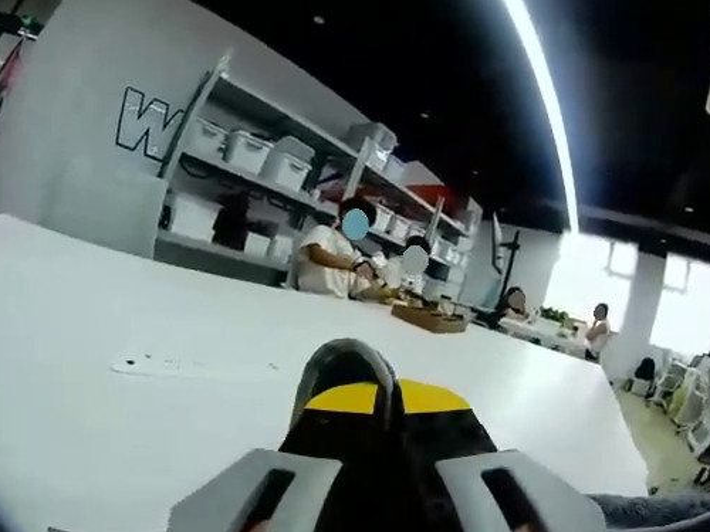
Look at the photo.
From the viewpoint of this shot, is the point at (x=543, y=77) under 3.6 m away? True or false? True.
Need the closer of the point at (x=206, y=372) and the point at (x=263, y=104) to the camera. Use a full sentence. In the depth comparison of the point at (x=206, y=372) and the point at (x=263, y=104), the closer one is the point at (x=206, y=372).
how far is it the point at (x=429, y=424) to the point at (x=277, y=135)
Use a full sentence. Measured point to point, the point at (x=429, y=424) and the point at (x=277, y=135) are 2.73 m apart.
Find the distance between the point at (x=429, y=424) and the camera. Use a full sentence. The z-distance from the camera to the point at (x=429, y=424) is 0.08 m.
